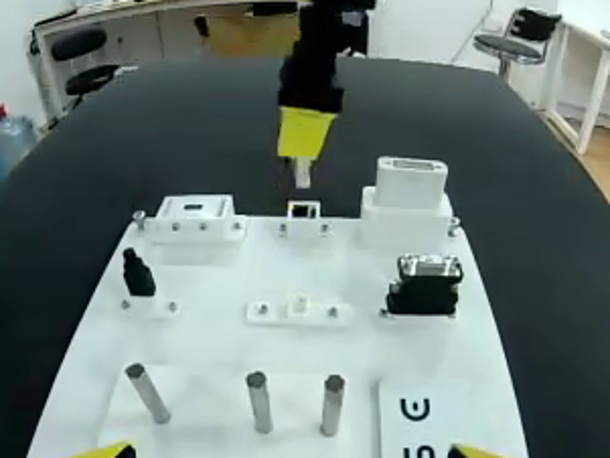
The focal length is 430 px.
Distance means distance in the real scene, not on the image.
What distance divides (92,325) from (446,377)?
0.687ft

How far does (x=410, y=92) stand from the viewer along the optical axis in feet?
1.904

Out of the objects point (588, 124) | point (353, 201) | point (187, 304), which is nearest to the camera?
point (187, 304)

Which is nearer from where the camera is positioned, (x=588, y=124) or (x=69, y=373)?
(x=69, y=373)

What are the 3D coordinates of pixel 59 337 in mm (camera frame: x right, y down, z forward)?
(-155, 64, 232)

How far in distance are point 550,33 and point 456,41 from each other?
0.949 metres

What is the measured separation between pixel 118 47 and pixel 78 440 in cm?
300.9

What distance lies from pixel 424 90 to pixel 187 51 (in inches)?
95.26

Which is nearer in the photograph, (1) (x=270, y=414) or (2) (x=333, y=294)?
(1) (x=270, y=414)

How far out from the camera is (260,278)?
265mm

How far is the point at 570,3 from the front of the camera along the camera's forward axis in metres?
1.808

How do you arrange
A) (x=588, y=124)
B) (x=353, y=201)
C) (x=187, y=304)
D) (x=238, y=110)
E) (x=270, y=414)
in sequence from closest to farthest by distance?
(x=270, y=414)
(x=187, y=304)
(x=353, y=201)
(x=238, y=110)
(x=588, y=124)

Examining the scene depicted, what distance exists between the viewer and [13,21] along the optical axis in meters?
1.896

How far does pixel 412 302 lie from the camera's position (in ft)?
0.740

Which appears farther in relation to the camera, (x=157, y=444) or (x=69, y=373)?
(x=69, y=373)

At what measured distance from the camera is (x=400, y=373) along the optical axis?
8.19 inches

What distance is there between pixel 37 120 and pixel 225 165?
2574mm

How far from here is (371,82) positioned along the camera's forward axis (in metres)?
0.611

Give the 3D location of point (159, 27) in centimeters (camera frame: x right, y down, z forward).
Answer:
(-93.5, -137.1, 250.0)

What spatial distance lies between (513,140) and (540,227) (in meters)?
0.182

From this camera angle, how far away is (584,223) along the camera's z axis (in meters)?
0.332

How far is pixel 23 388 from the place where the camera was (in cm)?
20.0

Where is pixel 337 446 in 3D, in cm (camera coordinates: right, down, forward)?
(1.5, 9.6, 17.2)
